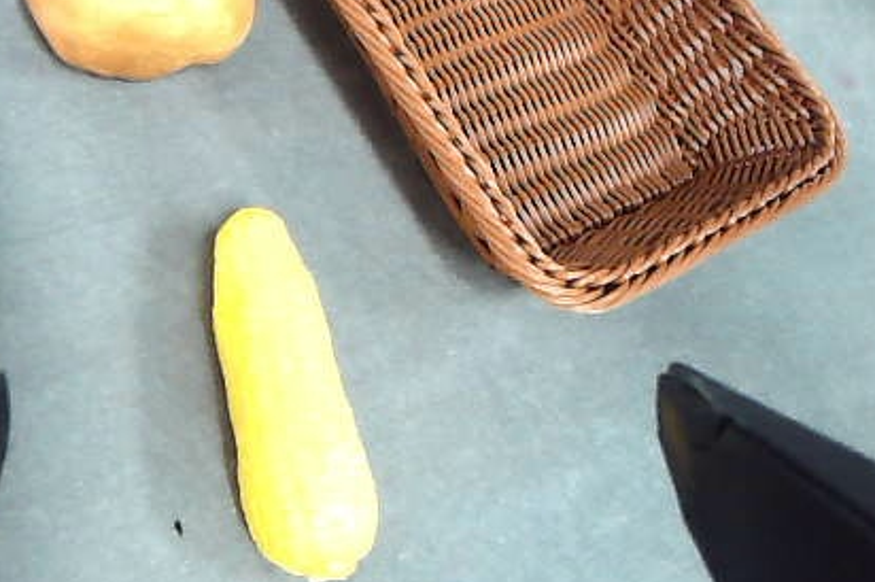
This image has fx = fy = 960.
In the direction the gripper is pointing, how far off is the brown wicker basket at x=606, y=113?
~347mm

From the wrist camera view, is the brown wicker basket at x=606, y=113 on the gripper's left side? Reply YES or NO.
NO

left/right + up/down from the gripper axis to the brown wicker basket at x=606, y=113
right by 133mm, down by 52mm

